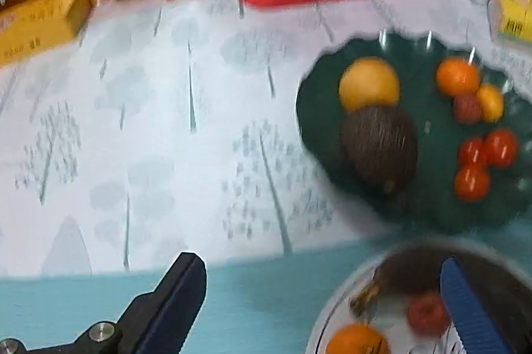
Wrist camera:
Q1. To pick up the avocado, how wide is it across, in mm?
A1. 55 mm

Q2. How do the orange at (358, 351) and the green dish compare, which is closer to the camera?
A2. the orange

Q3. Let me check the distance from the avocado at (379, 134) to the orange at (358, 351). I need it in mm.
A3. 148 mm

